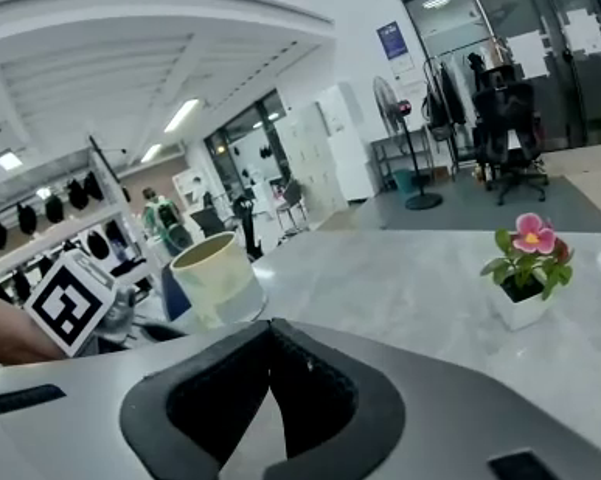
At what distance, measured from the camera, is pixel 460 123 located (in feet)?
8.07

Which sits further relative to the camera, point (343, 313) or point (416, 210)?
point (416, 210)

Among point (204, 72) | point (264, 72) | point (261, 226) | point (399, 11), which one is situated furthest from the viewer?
point (261, 226)

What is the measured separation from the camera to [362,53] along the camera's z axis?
2669 millimetres

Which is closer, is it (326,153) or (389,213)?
(389,213)

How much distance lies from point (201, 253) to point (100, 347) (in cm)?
47.1

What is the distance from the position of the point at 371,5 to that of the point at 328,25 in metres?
0.70

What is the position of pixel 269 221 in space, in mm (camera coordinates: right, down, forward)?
(-672, -402, 5088)

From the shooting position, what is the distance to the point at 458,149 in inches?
114.26

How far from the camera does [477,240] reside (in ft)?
1.61

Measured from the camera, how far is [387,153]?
327.0 cm

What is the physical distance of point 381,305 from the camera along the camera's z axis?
1.495 feet

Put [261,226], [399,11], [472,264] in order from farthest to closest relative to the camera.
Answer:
[261,226]
[399,11]
[472,264]

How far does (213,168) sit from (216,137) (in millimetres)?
711

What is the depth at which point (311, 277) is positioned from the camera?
2.096 ft

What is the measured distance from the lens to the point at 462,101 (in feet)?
7.14

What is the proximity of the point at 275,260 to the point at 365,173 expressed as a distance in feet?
9.05

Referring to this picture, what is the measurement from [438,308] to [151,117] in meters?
4.50

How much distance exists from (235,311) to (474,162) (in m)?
3.67

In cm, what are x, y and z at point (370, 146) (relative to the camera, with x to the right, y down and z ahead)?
(102.1, -130.5, 315.7)

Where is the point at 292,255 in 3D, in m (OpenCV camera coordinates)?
(-0.025, 0.053, 0.799)

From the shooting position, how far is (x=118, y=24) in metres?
0.91
